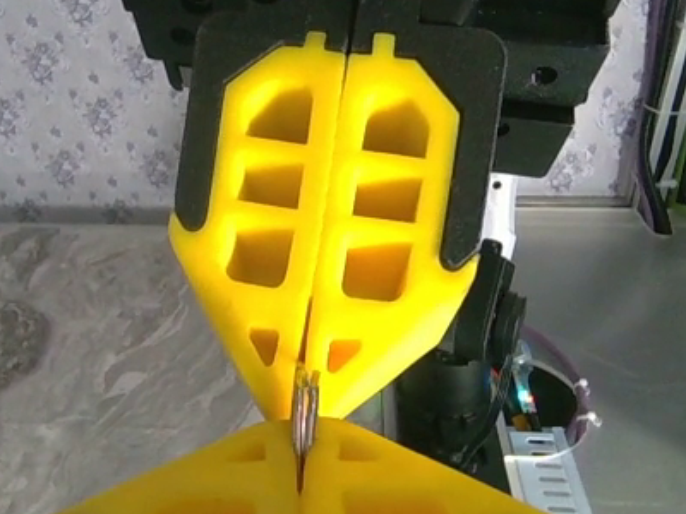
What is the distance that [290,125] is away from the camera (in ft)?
0.389

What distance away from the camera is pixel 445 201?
0.363ft

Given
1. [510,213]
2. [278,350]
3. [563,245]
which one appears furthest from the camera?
[563,245]

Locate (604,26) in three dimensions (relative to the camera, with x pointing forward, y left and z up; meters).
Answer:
(0.139, -0.053, 0.047)

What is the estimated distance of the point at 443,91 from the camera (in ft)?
0.368

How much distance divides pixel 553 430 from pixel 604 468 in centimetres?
4.2

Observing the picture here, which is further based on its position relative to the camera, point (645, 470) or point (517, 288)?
point (517, 288)

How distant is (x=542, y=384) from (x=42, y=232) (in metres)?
0.529

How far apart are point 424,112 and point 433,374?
37.1 centimetres

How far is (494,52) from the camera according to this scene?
0.113m

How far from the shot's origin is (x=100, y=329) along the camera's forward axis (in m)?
0.585

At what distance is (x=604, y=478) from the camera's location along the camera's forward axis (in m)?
0.475

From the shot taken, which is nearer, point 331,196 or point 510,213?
point 331,196

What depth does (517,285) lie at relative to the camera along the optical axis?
0.648 metres

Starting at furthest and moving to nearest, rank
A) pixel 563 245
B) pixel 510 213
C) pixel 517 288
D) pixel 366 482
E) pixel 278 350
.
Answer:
pixel 563 245
pixel 517 288
pixel 510 213
pixel 278 350
pixel 366 482

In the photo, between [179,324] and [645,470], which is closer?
[645,470]

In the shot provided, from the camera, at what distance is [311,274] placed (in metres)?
0.110

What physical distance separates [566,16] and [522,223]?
0.615 metres

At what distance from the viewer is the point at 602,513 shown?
453mm

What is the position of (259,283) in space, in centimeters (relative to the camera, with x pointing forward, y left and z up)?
(12.0, 1.5, -0.5)

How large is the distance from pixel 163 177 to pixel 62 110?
0.451 ft

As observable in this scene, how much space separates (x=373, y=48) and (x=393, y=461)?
0.067 metres

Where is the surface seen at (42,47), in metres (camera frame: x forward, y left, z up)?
(0.693, 0.327, 0.228)
